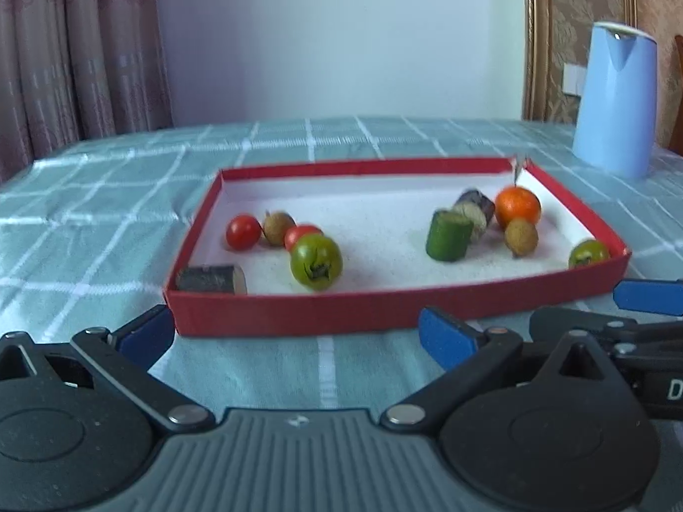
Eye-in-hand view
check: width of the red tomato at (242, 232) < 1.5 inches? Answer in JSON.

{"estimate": true}

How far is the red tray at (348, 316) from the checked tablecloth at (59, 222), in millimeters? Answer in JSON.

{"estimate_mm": 328}

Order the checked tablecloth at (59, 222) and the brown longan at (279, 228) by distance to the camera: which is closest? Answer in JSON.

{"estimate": "brown longan"}

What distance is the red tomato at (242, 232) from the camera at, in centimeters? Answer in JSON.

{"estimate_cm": 27.5}

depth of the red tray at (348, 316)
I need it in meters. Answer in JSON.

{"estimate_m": 0.190}

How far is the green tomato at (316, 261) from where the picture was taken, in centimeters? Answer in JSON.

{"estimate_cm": 22.2}

